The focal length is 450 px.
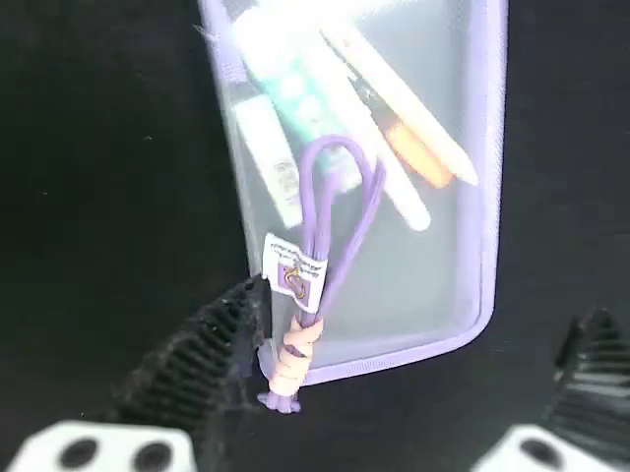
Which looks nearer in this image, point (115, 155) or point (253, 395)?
point (115, 155)

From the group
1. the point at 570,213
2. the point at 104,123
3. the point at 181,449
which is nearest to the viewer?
the point at 181,449

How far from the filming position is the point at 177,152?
21.4 cm

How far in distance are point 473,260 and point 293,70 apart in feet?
0.48

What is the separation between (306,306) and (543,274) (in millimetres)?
148

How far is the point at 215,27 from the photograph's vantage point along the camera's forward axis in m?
0.20

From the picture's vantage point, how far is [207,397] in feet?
0.31

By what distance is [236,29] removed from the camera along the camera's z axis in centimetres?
20.1

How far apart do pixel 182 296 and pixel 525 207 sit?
0.641 feet

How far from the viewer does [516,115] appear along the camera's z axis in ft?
0.76

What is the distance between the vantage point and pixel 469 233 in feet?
0.82

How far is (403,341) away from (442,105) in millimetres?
138

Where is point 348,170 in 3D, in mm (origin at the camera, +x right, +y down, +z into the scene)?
(21, -31, 229)

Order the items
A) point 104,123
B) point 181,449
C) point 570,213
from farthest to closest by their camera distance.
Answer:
point 570,213 → point 104,123 → point 181,449

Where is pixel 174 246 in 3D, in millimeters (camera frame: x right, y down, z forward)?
(-69, 8, 229)

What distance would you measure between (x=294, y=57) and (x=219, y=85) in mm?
38

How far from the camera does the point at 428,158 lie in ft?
0.77

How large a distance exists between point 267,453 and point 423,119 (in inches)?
8.66

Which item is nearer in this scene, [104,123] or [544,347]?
[104,123]

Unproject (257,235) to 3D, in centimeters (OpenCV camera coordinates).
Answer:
(-2.7, 0.2, 23.4)

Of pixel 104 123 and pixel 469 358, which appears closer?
pixel 104 123

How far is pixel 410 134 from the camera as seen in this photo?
22.8 centimetres

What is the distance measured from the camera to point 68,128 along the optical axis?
8.01 inches
